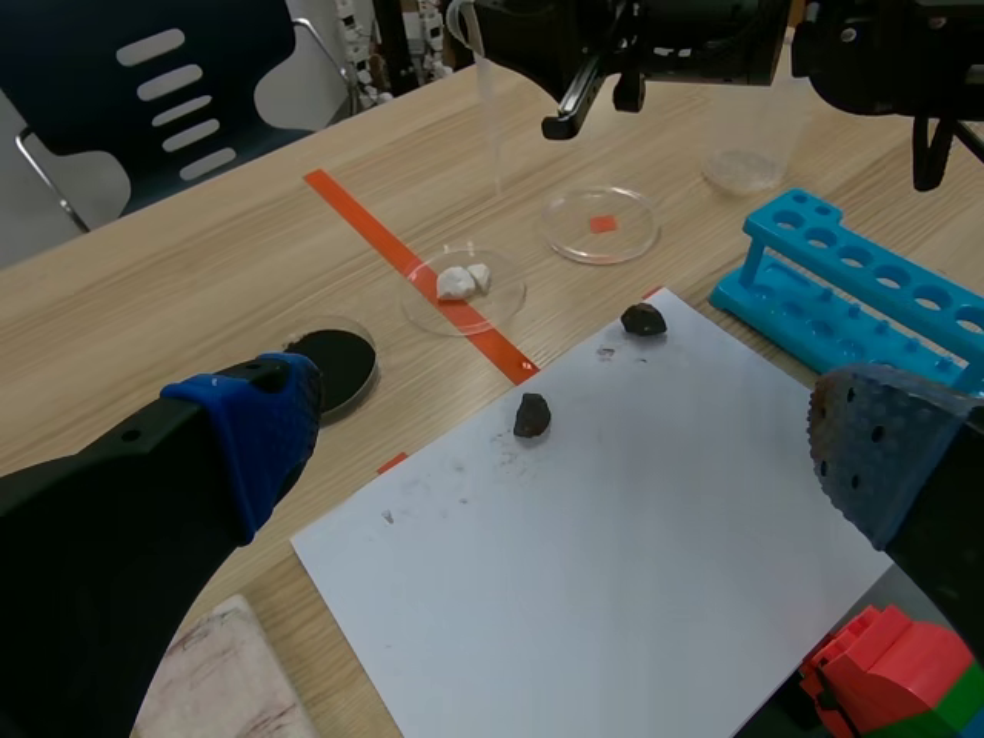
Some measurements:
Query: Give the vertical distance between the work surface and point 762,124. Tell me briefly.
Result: Its height is 59 mm.
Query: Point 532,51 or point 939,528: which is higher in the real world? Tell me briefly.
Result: Point 939,528 is higher.
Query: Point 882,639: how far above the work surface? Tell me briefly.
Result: Its height is 34 mm.
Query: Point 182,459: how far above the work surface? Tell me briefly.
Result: It's 246 mm up.
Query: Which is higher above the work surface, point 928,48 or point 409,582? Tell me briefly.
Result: Point 928,48 is higher.
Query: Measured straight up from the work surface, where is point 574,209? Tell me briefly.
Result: Its height is 0 mm.
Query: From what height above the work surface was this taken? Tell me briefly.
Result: The camera is at 313 mm.
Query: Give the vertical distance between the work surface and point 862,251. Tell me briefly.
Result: Its height is 69 mm.
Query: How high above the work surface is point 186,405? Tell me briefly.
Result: It's 247 mm up.
